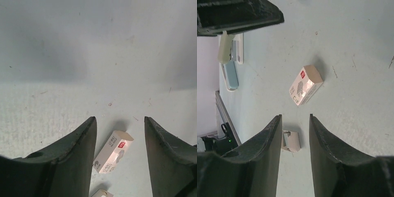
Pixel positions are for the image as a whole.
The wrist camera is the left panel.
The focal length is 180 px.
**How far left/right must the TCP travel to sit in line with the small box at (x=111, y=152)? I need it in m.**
left 0.011 metres

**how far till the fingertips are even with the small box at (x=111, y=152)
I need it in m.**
0.006 metres

